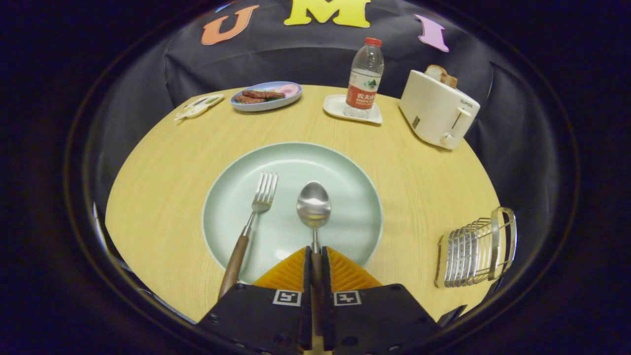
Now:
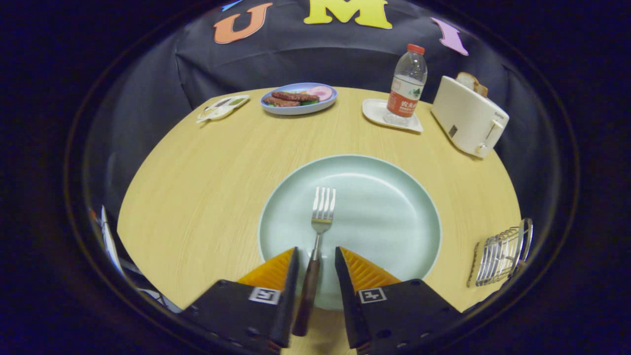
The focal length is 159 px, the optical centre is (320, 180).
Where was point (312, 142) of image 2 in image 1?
[268, 135]
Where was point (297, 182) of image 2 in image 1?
[245, 169]
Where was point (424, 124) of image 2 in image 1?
[386, 117]
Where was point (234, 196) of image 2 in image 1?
[196, 183]
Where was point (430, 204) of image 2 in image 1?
[376, 190]
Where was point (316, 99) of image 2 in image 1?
[282, 96]
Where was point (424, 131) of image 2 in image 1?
[384, 123]
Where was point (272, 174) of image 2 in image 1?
[228, 163]
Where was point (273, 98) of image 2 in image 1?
[243, 96]
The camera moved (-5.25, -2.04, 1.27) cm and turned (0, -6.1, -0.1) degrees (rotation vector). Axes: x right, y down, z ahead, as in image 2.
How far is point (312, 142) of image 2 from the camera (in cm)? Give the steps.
In image 1: (268, 135)
Lens distortion: too large to triangulate
Depth by eye ≈ 26.7 cm
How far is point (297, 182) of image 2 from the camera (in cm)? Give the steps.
In image 1: (245, 169)
Lens distortion: too large to triangulate
Depth by eye ≈ 19.5 cm
